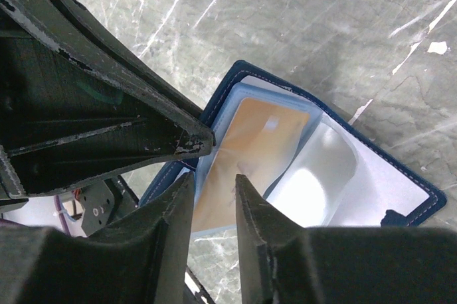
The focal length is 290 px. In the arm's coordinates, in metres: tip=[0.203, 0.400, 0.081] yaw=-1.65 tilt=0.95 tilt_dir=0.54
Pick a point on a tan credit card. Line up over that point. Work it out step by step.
Tan credit card: pixel (260, 141)
Going straight down, the gripper lands at: (216, 179)
Gap right in the picture ≈ 0.014 m
Gap up in the picture ≈ 0.019 m
Picture right, in the arm's axes = (cos(yaw), sin(yaw)) = (cos(-1.65), sin(-1.65)) = (-0.079, -0.997)
Picture up, in the arm's axes = (-sin(yaw), cos(yaw)) = (0.997, -0.079)
Move = gap right × picture right + gap up × picture up = 0.014 × (-0.079, -0.997) + 0.019 × (0.997, -0.079) = (0.018, -0.015) m
Goal = tip + move = (0.203, 0.400) + (0.018, -0.015) = (0.221, 0.385) m
Distance to move = √(0.018² + (-0.015)²) = 0.023 m
Lined up already (within 0.02 m)? 0.023 ≥ 0.02, so no
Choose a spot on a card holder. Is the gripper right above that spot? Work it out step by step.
Card holder: pixel (381, 196)
Going straight down, the gripper lands at: (216, 179)
Gap right in the picture ≈ 0.065 m
Gap up in the picture ≈ -0.013 m
Picture right, in the arm's axes = (cos(yaw), sin(yaw)) = (cos(-1.65), sin(-1.65)) = (-0.079, -0.997)
Picture up, in the arm's axes = (-sin(yaw), cos(yaw)) = (0.997, -0.079)
Move = gap right × picture right + gap up × picture up = 0.065 × (-0.079, -0.997) + (-0.013) × (0.997, -0.079) = (-0.018, -0.064) m
Goal = tip + move = (0.203, 0.400) + (-0.018, -0.064) = (0.185, 0.336) m
Distance to move = √((-0.018)² + (-0.064)²) = 0.066 m
Lined up (within 0.02 m)? 0.066 ≥ 0.02, so no
